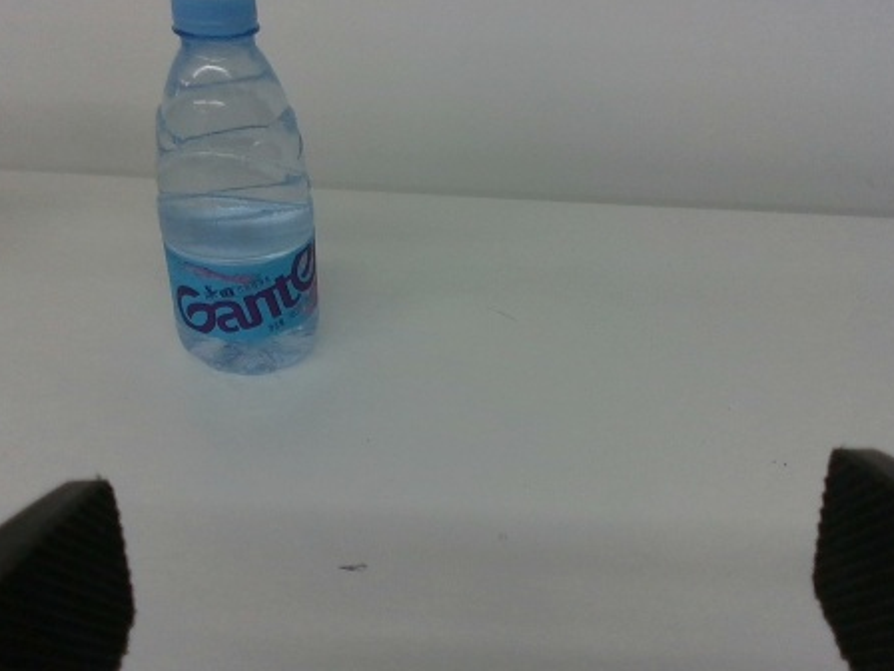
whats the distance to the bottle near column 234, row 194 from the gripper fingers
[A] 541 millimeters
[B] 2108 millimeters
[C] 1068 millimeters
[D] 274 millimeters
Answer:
D
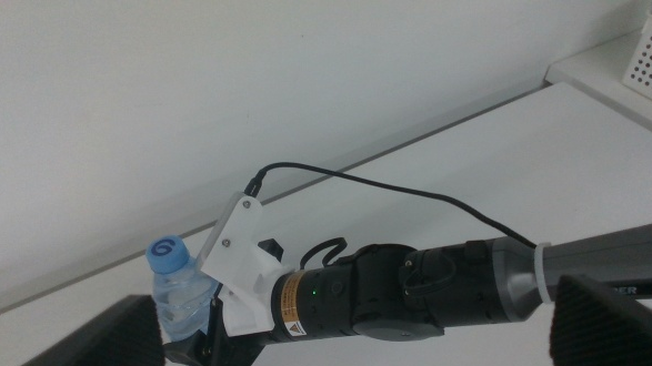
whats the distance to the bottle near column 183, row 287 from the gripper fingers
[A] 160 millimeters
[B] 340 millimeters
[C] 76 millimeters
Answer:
B
